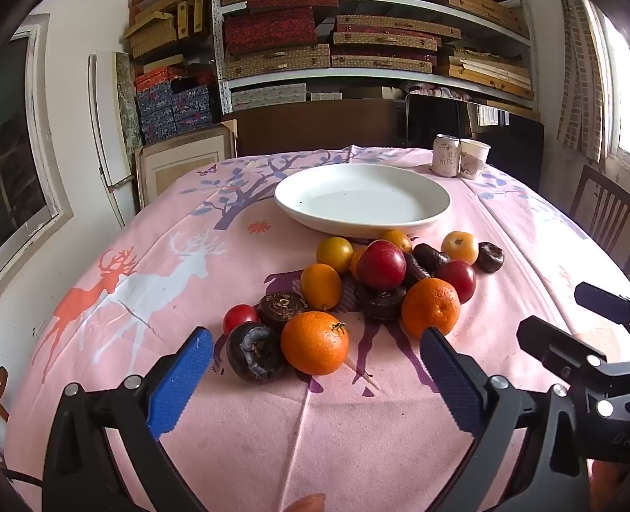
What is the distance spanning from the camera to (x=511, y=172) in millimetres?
1087

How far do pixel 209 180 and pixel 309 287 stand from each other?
0.471 metres

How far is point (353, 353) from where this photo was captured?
177 mm

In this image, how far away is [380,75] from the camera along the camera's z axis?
3.291 ft

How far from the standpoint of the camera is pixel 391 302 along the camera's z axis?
18.9 centimetres

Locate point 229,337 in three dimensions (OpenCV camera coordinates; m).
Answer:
(-0.057, 0.054, 0.154)

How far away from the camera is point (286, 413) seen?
0.459 feet

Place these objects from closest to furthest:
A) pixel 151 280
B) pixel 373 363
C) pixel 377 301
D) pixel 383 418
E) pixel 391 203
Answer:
pixel 383 418
pixel 373 363
pixel 377 301
pixel 151 280
pixel 391 203

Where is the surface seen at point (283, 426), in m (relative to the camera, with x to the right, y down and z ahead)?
(-0.020, 0.107, 0.132)

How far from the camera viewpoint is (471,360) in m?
0.075

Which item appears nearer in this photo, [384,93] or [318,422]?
[318,422]

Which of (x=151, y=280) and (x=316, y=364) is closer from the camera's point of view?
(x=316, y=364)

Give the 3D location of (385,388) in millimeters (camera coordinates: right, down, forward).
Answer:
(48, 90, 150)

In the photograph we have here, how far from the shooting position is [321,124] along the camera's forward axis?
3.728 feet

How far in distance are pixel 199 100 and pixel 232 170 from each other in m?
0.947

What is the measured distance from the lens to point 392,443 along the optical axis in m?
0.116

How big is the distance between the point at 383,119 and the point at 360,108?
12.7 centimetres

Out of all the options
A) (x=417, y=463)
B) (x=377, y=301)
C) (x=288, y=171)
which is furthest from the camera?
(x=288, y=171)

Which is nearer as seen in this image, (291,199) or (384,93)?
(291,199)

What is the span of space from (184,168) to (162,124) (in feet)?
1.259

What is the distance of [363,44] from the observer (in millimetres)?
910

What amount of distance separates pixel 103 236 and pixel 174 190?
36.52 inches

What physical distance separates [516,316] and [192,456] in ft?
0.936
